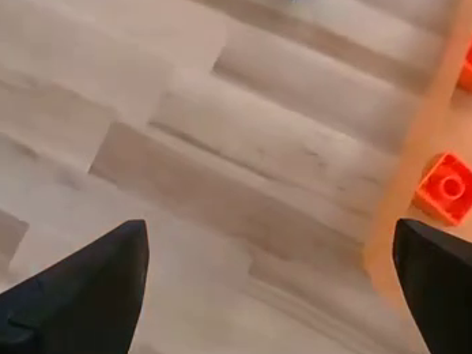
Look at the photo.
will need to grip the red block @ column 450, row 189, how wide is it
In centimetres, please. Answer: Approx. 3.2 centimetres
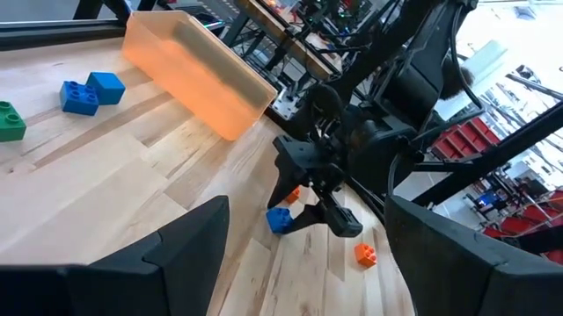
will need to grip the blue cube @ column 278, row 216, how wide is it
In centimetres, please. Answer: Approx. 3.4 centimetres
